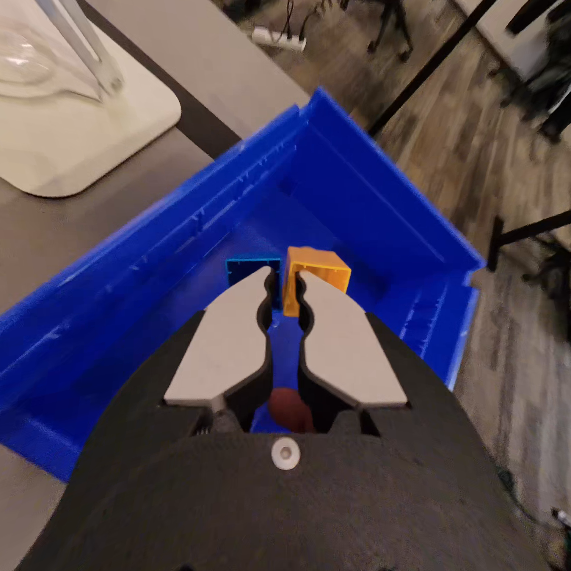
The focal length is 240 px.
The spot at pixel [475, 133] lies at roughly two hundred twenty-one centimetres from the camera.
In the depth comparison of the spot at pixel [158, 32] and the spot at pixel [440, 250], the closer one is the spot at pixel [440, 250].
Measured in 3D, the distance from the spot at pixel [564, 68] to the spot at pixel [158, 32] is four hundred centimetres.
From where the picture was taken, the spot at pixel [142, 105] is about twenty-three centimetres away.
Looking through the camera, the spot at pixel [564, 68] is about two hundred thirty-five centimetres away.
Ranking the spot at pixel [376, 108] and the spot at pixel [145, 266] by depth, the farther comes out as the spot at pixel [376, 108].
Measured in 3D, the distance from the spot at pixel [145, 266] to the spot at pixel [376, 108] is two hundred twelve centimetres.
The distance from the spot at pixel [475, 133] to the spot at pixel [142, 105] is two hundred ninety-nine centimetres.
